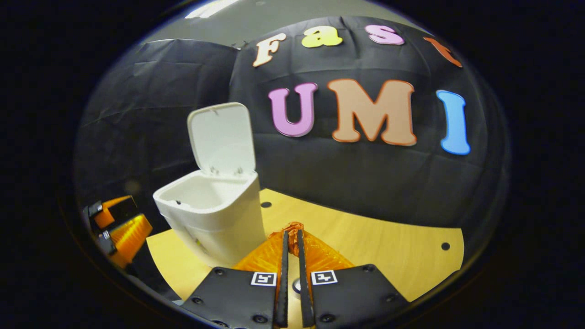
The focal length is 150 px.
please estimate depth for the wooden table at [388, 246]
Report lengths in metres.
0.339 m
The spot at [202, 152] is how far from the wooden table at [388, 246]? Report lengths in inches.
24.0 in
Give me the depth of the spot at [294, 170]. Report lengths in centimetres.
74.0 cm
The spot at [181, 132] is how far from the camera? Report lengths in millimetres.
743 mm
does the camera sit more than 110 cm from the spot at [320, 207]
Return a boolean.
False
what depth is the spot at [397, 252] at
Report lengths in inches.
12.1 in
